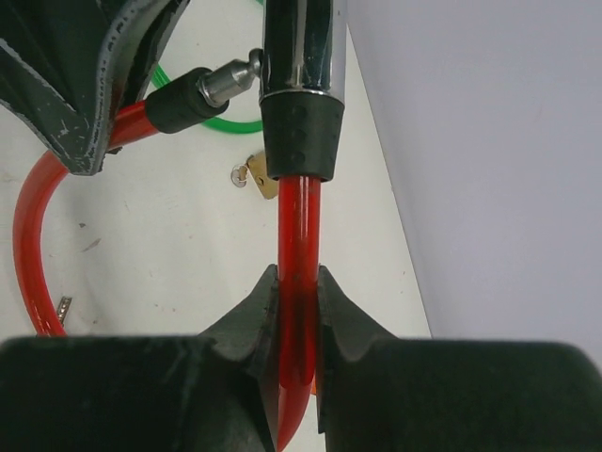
As far as I can tell, the surface at (29, 306) is 207 millimeters from the camera.
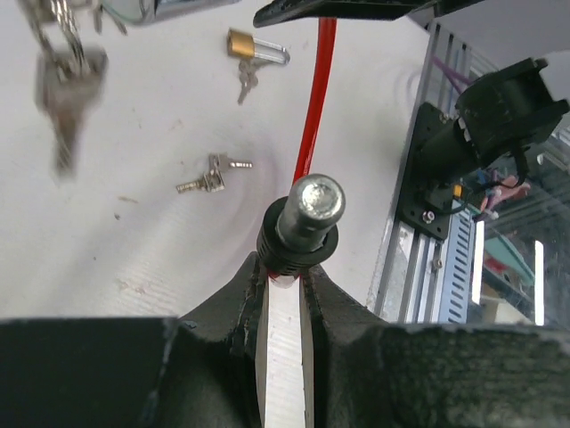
As far as I can tell, the surface at (244, 365) is 63 millimeters from the camera.
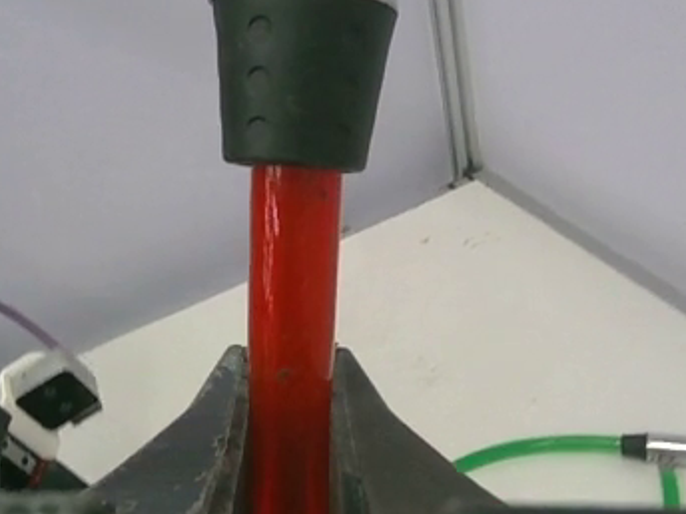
As far as I can tell, the surface at (96, 401) is 497 millimeters from the camera.
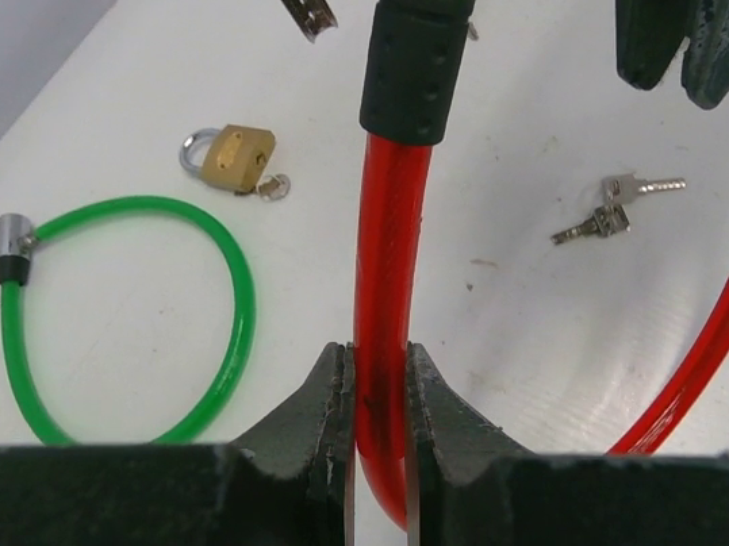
As far as I can tell, the surface at (327, 495) is 82 millimeters from the camera.
